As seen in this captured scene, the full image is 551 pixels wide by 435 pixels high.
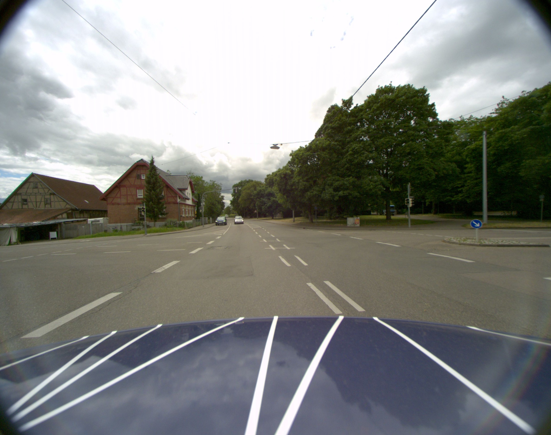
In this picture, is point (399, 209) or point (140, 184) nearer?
point (140, 184)

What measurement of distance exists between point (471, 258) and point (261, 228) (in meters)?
21.3

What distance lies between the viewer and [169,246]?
12288 millimetres

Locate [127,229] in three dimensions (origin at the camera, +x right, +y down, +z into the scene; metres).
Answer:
(-22.38, 1.50, 28.96)

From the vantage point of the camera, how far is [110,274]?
611cm

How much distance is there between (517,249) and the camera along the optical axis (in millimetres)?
8098

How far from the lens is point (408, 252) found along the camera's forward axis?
8.42 meters

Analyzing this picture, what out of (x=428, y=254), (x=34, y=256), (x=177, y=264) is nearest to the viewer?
(x=177, y=264)

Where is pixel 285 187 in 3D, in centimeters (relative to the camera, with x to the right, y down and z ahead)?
(120, -450, 2711)

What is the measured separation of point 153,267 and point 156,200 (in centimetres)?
2345

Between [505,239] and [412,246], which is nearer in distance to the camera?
[412,246]

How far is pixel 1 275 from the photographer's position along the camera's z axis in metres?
6.83

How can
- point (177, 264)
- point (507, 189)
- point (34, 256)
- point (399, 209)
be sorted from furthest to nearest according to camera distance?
point (399, 209), point (507, 189), point (34, 256), point (177, 264)

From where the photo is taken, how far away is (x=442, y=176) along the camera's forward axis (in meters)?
23.5

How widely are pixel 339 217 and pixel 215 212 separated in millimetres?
36851

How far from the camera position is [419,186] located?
24.7m

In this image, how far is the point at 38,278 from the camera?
6.09 m

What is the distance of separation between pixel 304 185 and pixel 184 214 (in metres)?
20.8

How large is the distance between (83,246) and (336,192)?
23749 mm

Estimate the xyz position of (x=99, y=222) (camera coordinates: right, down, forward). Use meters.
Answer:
(-29.40, 0.53, 32.15)

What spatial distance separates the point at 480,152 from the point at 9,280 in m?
38.3

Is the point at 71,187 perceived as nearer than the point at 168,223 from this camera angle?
No

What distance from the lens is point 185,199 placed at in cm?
3074
